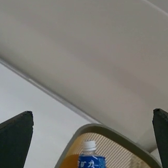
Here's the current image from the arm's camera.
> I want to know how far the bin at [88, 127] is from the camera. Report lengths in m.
0.444
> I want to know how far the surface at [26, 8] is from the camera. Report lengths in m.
0.849
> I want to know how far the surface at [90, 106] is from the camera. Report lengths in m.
0.946
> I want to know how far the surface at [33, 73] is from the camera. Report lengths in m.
0.974
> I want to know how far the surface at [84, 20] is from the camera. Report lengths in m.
0.786
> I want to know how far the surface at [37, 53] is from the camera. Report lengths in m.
0.923
